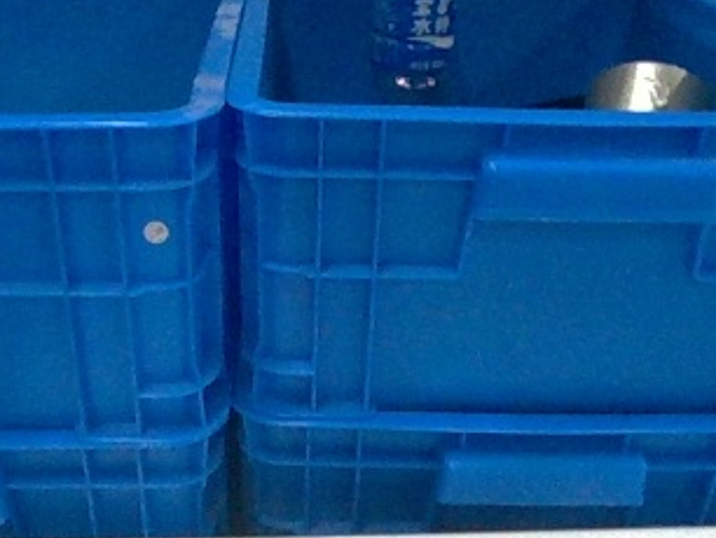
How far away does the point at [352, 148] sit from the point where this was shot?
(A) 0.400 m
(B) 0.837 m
(A)

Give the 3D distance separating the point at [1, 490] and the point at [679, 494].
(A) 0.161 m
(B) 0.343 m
(B)

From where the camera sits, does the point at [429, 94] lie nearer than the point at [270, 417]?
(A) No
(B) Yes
(A)

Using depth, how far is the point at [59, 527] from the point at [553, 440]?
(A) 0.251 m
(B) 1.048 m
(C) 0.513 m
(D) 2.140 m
(A)

